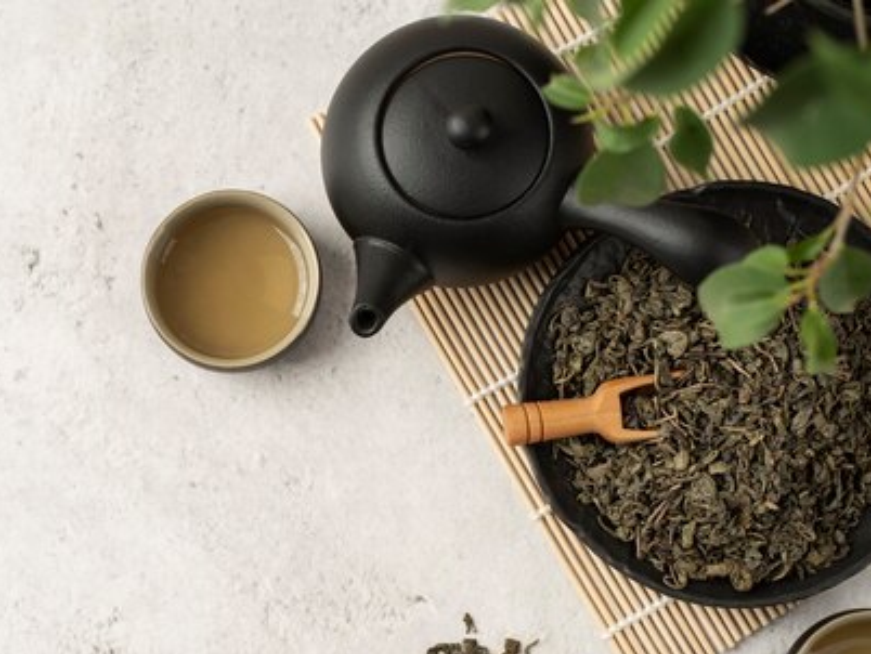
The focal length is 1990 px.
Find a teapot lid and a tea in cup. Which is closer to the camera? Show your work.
Teapot lid: pixel (464, 135), depth ≈ 72.0 cm
Tea in cup: pixel (230, 280), depth ≈ 83.3 cm
Depths: 72.0 < 83.3
Answer: teapot lid
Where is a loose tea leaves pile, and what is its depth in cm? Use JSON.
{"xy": [729, 432], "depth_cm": 76.0}
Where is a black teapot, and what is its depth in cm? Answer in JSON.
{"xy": [477, 167], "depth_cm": 73.4}
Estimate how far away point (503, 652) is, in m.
0.836
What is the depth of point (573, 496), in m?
0.783
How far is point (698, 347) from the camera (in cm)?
76.5
